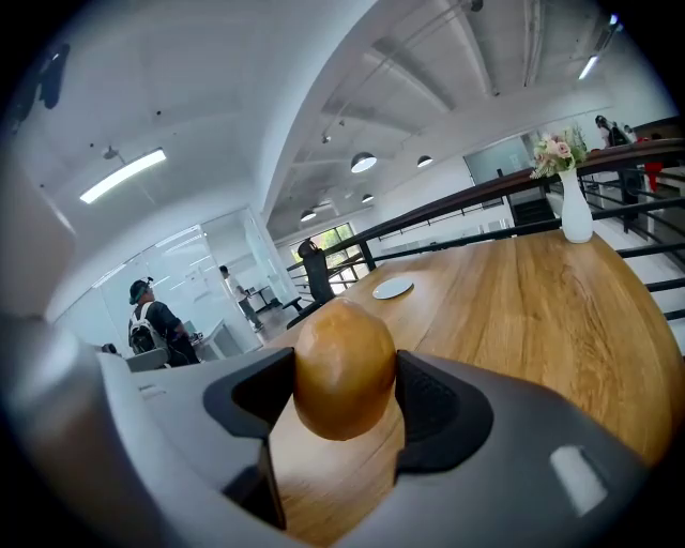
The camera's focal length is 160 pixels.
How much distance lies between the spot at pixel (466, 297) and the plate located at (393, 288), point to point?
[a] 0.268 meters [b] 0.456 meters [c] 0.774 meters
[a]

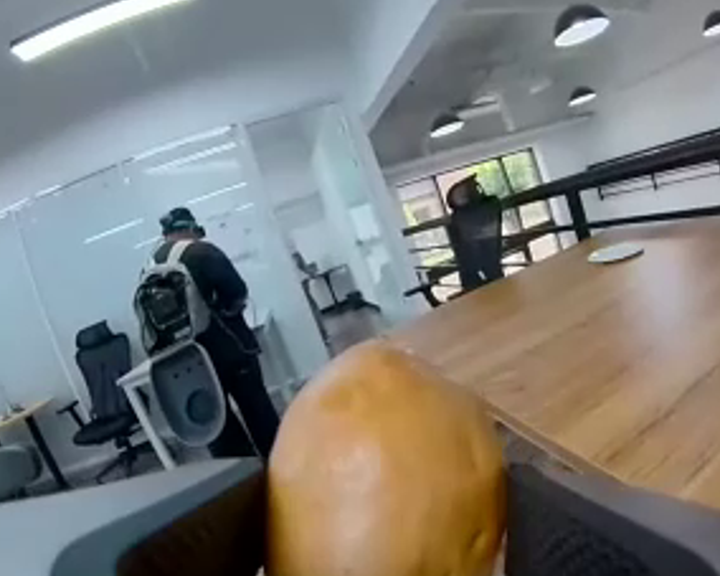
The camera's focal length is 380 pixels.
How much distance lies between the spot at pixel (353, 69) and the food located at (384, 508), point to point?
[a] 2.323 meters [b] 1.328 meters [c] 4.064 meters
[c]

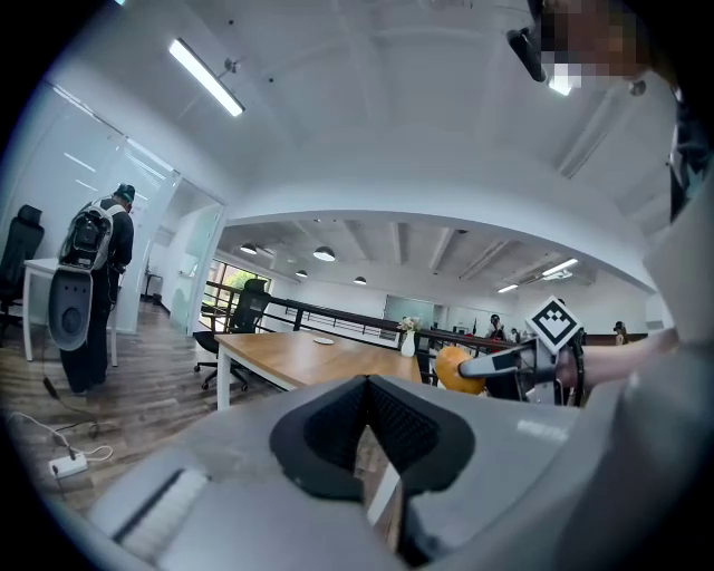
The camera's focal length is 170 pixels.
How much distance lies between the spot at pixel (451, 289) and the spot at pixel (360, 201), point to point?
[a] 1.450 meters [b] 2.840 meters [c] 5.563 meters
[c]

